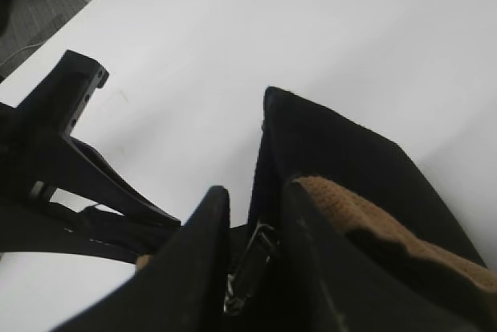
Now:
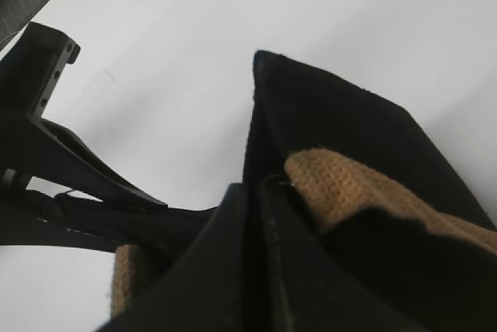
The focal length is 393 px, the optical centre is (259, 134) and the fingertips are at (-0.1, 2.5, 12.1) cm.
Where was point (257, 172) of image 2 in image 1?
[263, 194]
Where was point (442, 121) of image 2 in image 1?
[435, 157]
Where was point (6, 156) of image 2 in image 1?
[39, 170]
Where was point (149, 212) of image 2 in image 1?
[165, 227]
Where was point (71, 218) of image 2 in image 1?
[97, 229]
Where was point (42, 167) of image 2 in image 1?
[72, 182]
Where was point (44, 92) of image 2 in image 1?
[75, 114]
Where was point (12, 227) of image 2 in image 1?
[39, 234]
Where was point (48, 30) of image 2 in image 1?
[83, 58]
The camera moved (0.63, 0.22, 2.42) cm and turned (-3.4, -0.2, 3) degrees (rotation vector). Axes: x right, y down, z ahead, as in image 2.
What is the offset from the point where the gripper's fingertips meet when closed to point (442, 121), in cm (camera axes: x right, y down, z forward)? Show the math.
In image 1: (435, 157)
Lens distortion: small
Without the rotation = (435, 157) rotated by (3.4, 0.2, -3) degrees = (437, 124)
Parallax in x = 437 - 442 = -5 px, too small to triangulate
Depth by eye: about 29.6 cm
Right of the camera: about 13.6 cm
Down from the camera: about -0.9 cm
Offset = (right, down, depth) - fingertips = (13.6, -0.9, 29.6) - (-0.1, 2.5, 12.1) = (13.7, -3.4, 17.5) cm
Between the fingers? no
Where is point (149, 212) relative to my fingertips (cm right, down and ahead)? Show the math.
In image 1: (165, 227)
Lens distortion: small
Without the rotation = (165, 227) rotated by (3.4, 0.2, -3) degrees = (172, 207)
Parallax in x = 172 - 149 = 23 px
Pixels from centre = 172 - 259 = -87 px
Depth = (focal length * move right - pixels from centre * move ahead) / parallax = (393 * 0.63 - (-87) * 2.42) / 23 = (247.59 - (-210.54)) / 23 = 458.13 / 23 = 19.9 cm
Right of the camera = (x - centre x) * depth / focal length = (149 - 259) * 19.9 / 393 = -5.6 cm
Down from the camera = (y - centre y) * depth / focal length = (212 - 134) * 19.9 / 393 = 3.9 cm
Offset = (right, down, depth) - fingertips = (-5.6, 3.9, 19.9) - (-0.1, 2.5, 12.1) = (-5.5, 1.4, 7.8) cm
Between the fingers? no
